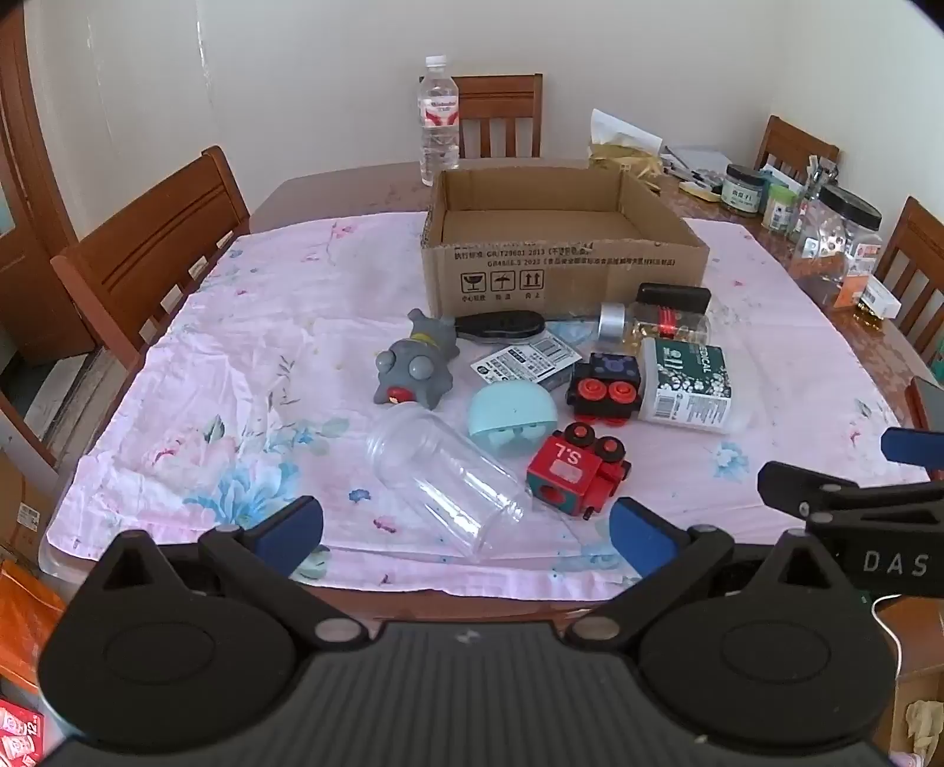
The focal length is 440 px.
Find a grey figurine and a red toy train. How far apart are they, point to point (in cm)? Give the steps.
Grey figurine: pixel (414, 366), depth ≈ 29.6 cm
Red toy train: pixel (575, 469), depth ≈ 24.2 cm
Offset in the image plane ≈ 11.5 cm
Depth offset = 29.6 - 24.2 = 5.4 cm
Straight-line distance = √(offset in the image plane² + depth offset²) = √(11.5² + 5.4²) = 12.7 cm
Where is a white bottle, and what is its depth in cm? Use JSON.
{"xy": [437, 100], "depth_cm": 55.3}
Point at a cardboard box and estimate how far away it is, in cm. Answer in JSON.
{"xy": [559, 243], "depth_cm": 32.9}
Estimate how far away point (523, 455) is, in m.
0.282
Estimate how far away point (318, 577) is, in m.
0.224
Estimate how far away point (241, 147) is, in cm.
122.8
